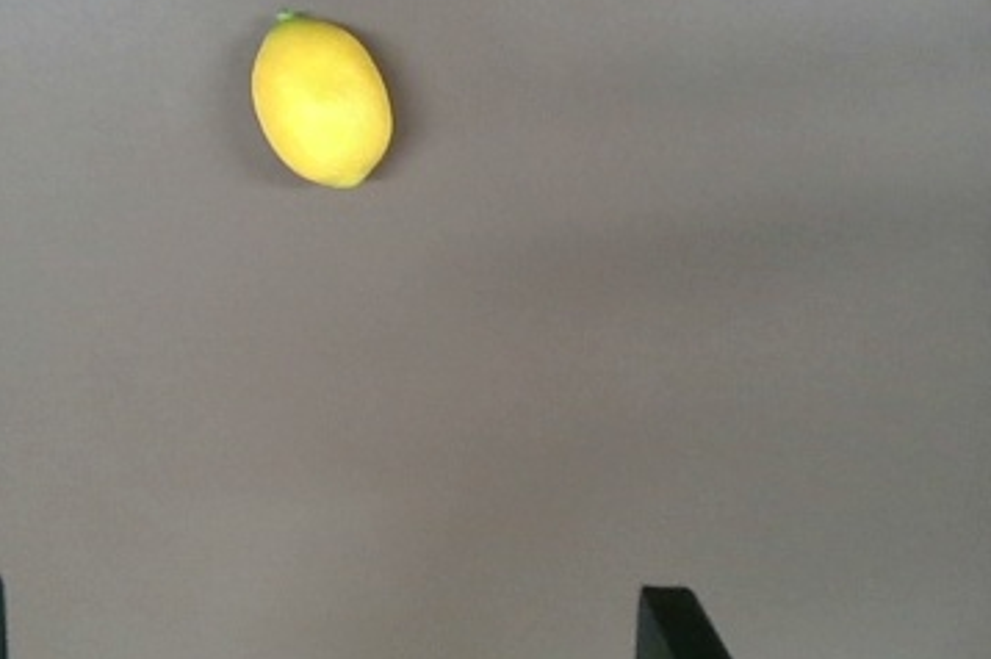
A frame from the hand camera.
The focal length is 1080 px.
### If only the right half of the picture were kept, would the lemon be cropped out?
yes

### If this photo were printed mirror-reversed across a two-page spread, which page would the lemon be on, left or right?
right

